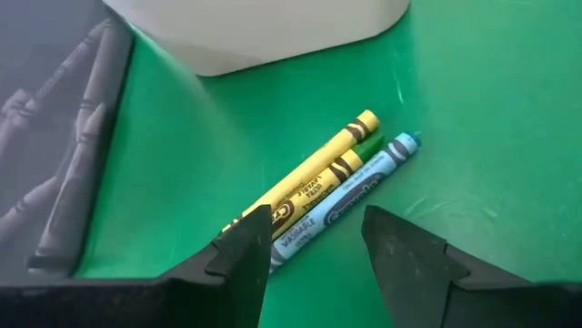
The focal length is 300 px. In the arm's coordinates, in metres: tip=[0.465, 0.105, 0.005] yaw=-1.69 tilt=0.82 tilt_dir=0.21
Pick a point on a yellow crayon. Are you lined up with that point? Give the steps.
Yellow crayon: at (314, 164)
Where the gripper would land if lowered vertically: (320, 218)
Gap right in the image: about -0.001 m
Gap up in the image: about 0.020 m
Image right, in the arm's axes = (cos(yaw), sin(yaw)) = (cos(-1.69), sin(-1.69)) = (-0.119, -0.993)
Image up, in the arm's axes = (-sin(yaw), cos(yaw)) = (0.993, -0.119)
Move = gap right * image right + gap up * image up = -0.001 * (-0.119, -0.993) + 0.020 * (0.993, -0.119) = (0.020, -0.001) m
New position = tip + move = (0.465, 0.105) + (0.020, -0.001) = (0.485, 0.104) m
Distance to move = sqrt(0.020^2 + (-0.001)^2) = 0.02002 m
Lined up (within 0.02 m)? 0.02002 >= 0.02, so no
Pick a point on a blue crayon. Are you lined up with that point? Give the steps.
Blue crayon: at (350, 199)
Where the gripper would land if lowered vertically: (320, 218)
Gap right in the image: about 0.011 m
Gap up in the image: about 0.005 m
Image right, in the arm's axes = (cos(yaw), sin(yaw)) = (cos(-1.69), sin(-1.69)) = (-0.119, -0.993)
Image up, in the arm's axes = (-sin(yaw), cos(yaw)) = (0.993, -0.119)
Move = gap right * image right + gap up * image up = 0.011 * (-0.119, -0.993) + 0.005 * (0.993, -0.119) = (0.004, -0.012) m
New position = tip + move = (0.465, 0.105) + (0.004, -0.012) = (0.469, 0.093) m
Distance to move = sqrt(0.004^2 + (-0.012)^2) = 0.013 m
Lined up (within 0.02 m)? 0.013 < 0.02, so yes
